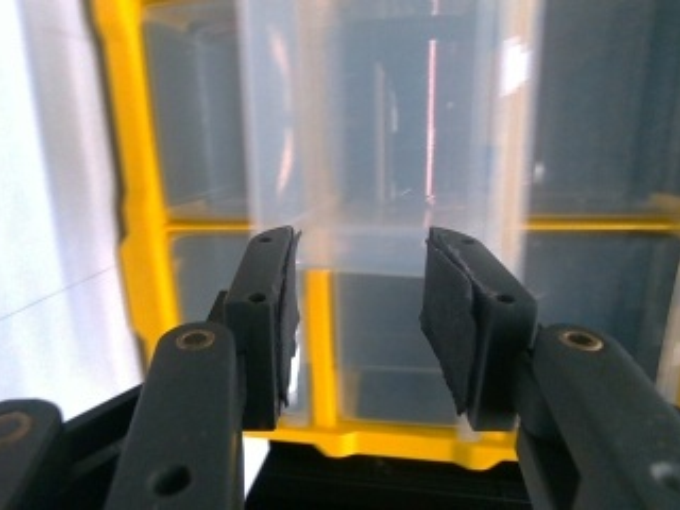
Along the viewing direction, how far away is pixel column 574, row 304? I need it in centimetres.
24.1 centimetres
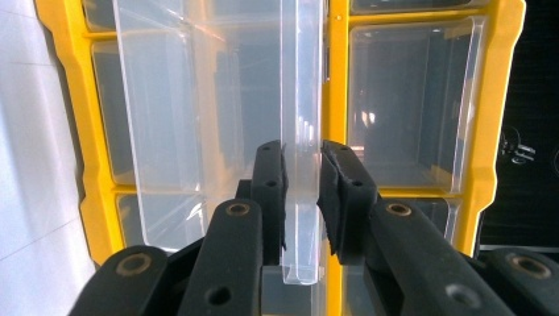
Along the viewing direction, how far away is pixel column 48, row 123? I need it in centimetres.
20.8 centimetres
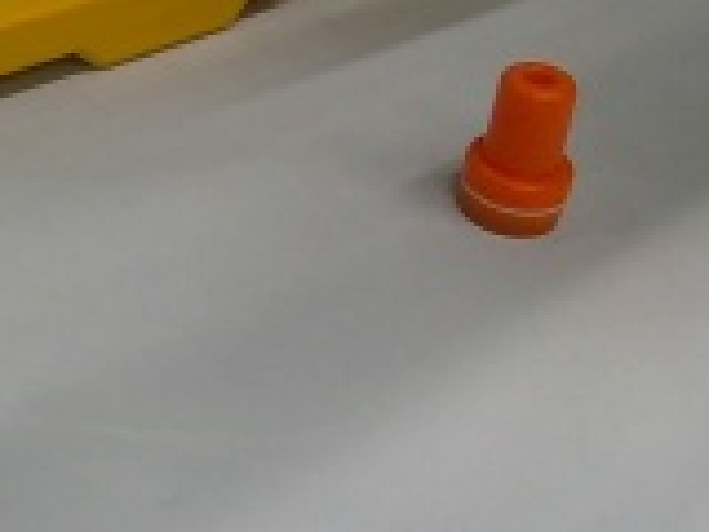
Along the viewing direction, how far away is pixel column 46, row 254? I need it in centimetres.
21.2 centimetres
